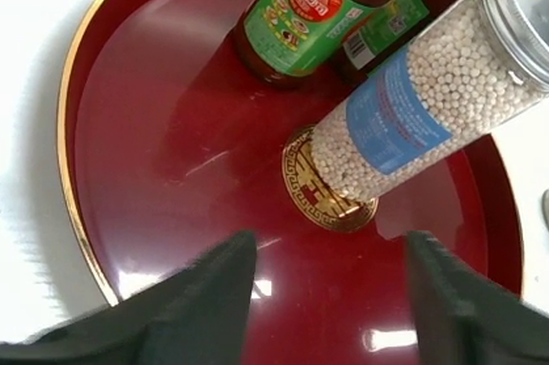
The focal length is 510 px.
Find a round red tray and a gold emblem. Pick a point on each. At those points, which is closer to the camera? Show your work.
Round red tray: pixel (176, 155), depth ≈ 25.2 cm
Gold emblem: pixel (338, 213), depth ≈ 30.0 cm
Comparison: 25.2 < 30.0
Closer: round red tray
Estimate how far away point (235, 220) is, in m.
0.258
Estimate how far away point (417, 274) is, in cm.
12.0
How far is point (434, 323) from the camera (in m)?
0.099
